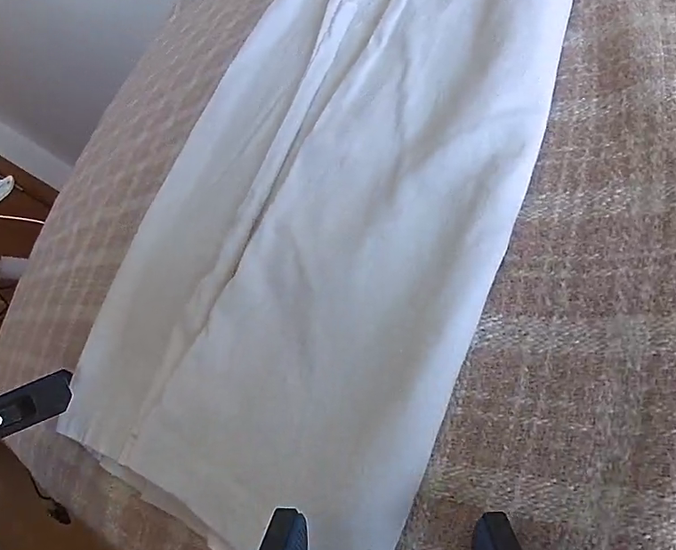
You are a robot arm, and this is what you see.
What's the range from the camera to point (196, 202)? Don't use digits. -> Thirty-two centimetres
What's the range from the camera to point (545, 419)? Don't use digits. -> Thirteen centimetres
What's the range from the camera to point (124, 379)? Don't use digits. -> Twenty-eight centimetres
What's the range from the camera to point (404, 6)? Don't use digits. -> Twenty-six centimetres
What's the range from the camera to point (238, 540)? Don't use digits. -> Seventeen centimetres
What's the range from the camera to point (359, 260)? Don't use digits. -> Nineteen centimetres
